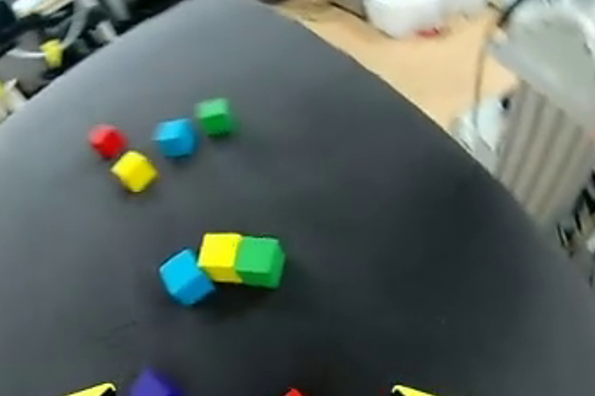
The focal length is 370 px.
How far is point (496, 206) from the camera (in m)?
0.274
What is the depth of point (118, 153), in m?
0.462
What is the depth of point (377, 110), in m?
0.366
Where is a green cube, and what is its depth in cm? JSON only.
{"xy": [260, 263], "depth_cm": 28.4}
